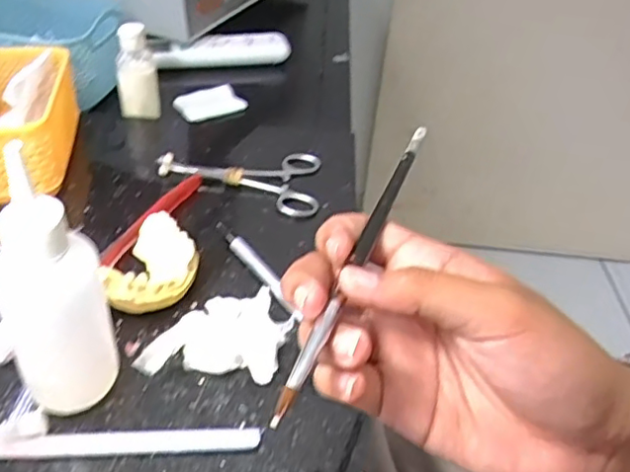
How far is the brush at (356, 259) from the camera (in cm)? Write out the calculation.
Edge pixels: (425, 127), (271, 428)
Physical size across the view ~ 13.4 cm
Apparent size = sqrt((425 - 271)**2 + (428 - 127)**2) = 338 px
Focal length ~ 610 px
Distance = focal length * physical size / apparent size = 610 * 13.4 / 338 = 24.2 cm
